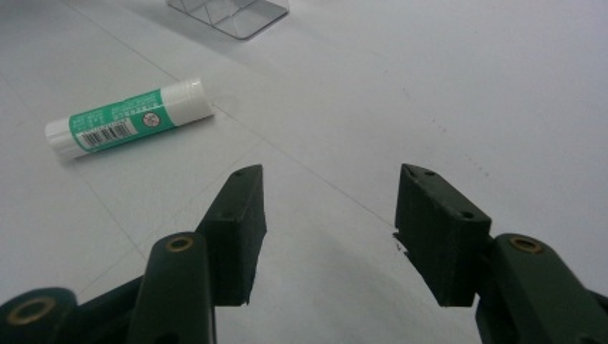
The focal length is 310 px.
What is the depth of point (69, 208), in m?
0.179
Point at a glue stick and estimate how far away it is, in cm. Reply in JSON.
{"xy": [98, 129], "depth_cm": 18.5}
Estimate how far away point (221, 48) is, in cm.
25.7
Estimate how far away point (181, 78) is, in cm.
24.0
